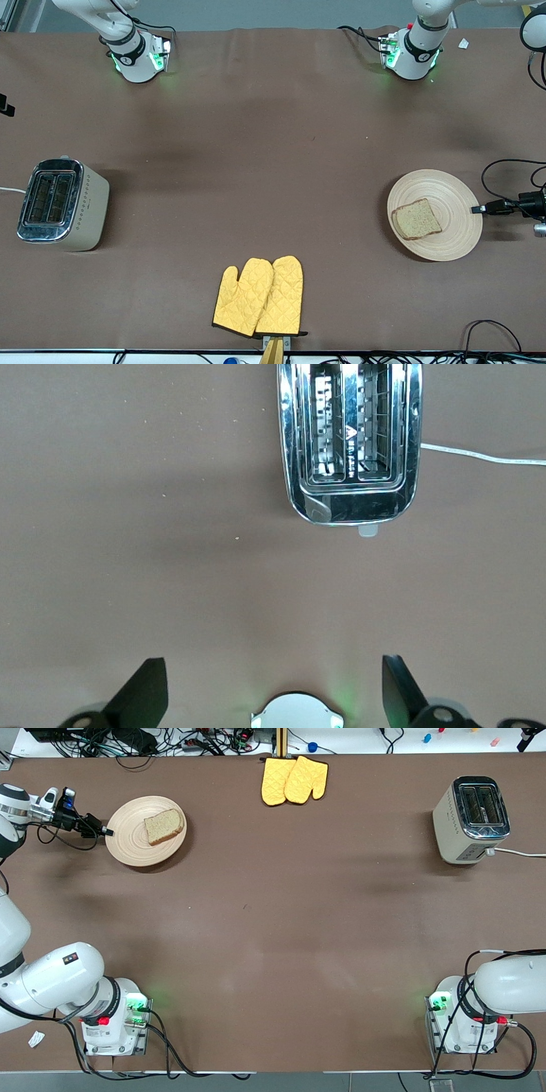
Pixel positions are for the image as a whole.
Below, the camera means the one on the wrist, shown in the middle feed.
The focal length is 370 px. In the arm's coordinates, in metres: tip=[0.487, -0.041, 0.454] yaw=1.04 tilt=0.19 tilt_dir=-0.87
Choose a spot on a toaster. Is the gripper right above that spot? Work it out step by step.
Toaster: at (349, 415)
Going straight down, the gripper lands at: (302, 511)
Gap right in the picture ≈ 0.052 m
Gap up in the picture ≈ 0.106 m
Picture right, in the arm's axes = (cos(yaw), sin(yaw)) = (cos(1.04), sin(1.04)) = (0.506, 0.862)
Picture up, in the arm's axes = (-sin(yaw), cos(yaw)) = (-0.862, 0.506)
Move = gap right · picture right + gap up · picture up = 0.052 · (0.506, 0.862) + 0.106 · (-0.862, 0.506) = (-0.065, 0.098) m
Target = tip + move = (0.487, -0.041) + (-0.065, 0.098) = (0.422, 0.057) m
Distance to move = √((-0.065)² + 0.098²) = 0.118 m
Lined up (within 0.02 m)? 0.118 ≥ 0.02, so no
